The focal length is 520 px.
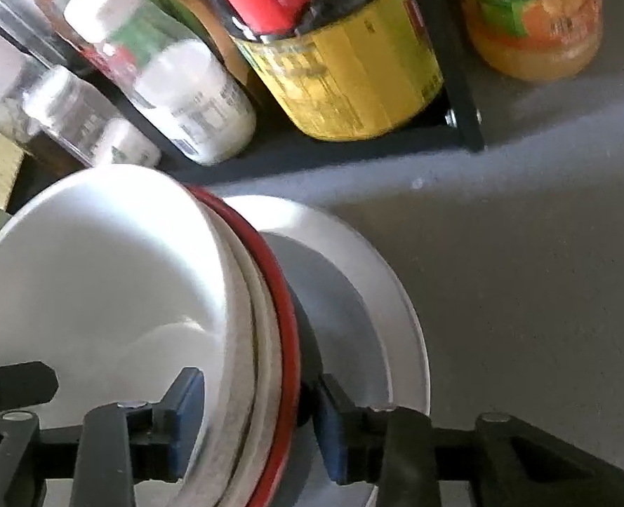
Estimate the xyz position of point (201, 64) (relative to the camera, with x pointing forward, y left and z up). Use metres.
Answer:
(0.281, 0.062, 0.109)

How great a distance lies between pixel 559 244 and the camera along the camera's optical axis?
0.238m

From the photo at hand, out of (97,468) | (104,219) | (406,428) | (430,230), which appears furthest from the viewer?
(430,230)

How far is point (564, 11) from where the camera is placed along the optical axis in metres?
0.218

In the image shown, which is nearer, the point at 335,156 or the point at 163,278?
the point at 163,278

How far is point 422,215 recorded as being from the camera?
0.894ft

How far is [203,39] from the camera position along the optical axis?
11.17 inches

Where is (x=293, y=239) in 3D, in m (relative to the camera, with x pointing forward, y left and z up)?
(0.237, 0.009, 0.006)

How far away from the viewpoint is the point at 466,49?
0.299 m

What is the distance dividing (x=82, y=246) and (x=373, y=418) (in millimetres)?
130

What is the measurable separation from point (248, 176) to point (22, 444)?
10.35 inches

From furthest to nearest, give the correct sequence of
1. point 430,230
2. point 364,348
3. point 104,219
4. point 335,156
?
point 335,156 → point 430,230 → point 364,348 → point 104,219

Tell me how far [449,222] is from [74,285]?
0.602ft

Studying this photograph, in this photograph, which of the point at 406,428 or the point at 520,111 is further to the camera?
the point at 520,111

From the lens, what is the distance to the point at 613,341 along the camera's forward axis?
0.692 ft

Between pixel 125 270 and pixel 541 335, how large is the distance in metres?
0.184

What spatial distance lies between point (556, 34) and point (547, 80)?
3.9 centimetres

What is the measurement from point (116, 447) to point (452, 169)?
0.788ft

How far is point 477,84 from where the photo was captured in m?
0.288

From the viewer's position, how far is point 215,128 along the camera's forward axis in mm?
305

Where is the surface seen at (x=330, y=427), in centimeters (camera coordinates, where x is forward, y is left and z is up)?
(10.5, -0.4, -3.6)

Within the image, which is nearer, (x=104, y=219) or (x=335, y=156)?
(x=104, y=219)

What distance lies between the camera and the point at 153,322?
189 millimetres
